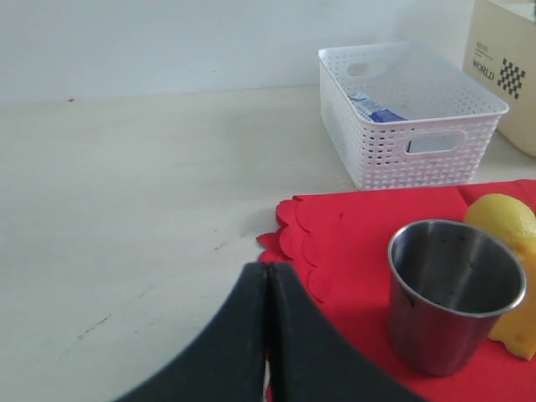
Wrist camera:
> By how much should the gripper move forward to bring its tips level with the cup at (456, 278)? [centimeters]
approximately 14.6 centimeters
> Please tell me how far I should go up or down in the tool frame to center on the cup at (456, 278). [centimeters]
down by 9.2 centimeters
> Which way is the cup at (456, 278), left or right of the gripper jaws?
right
